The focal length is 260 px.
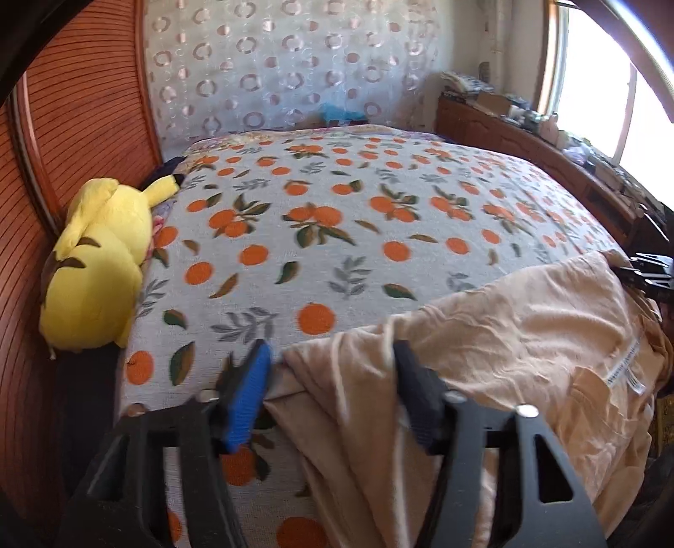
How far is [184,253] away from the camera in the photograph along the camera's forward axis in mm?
170

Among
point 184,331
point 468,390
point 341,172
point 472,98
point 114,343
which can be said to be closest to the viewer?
point 468,390

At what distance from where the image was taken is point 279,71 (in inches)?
53.89

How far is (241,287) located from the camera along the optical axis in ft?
0.50

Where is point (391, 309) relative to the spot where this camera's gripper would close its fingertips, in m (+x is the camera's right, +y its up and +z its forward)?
(0.035, 0.020, 0.013)

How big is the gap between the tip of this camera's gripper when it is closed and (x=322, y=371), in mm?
27

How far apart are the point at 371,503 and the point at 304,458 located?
0.03 meters

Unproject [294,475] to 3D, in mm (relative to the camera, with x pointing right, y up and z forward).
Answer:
(-15, -80, 87)

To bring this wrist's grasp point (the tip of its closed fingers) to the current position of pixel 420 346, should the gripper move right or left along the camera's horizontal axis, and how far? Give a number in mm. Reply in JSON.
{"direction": "right", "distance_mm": 42}

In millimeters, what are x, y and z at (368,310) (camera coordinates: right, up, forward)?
(21, -15, 143)

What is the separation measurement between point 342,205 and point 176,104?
202.1 cm

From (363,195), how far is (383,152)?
0.418ft

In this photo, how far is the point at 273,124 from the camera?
1.67 meters

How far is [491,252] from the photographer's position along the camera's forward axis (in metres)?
0.18

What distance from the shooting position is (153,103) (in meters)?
1.24

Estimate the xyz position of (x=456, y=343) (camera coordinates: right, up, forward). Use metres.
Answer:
(0.060, -0.028, 0.111)

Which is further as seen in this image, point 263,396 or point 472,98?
point 472,98

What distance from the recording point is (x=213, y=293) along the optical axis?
14.8 cm

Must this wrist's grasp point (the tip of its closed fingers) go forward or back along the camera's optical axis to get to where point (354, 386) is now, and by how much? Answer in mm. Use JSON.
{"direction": "back", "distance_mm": 33}

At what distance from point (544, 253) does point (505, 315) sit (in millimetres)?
146

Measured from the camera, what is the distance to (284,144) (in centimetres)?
31.5

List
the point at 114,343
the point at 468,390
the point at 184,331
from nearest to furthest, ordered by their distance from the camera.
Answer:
the point at 468,390 → the point at 184,331 → the point at 114,343

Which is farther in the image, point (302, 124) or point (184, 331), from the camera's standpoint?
point (302, 124)

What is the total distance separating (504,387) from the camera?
0.09 m

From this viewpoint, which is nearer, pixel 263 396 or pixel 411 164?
pixel 263 396

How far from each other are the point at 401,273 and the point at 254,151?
258 mm

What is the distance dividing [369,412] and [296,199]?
0.18m
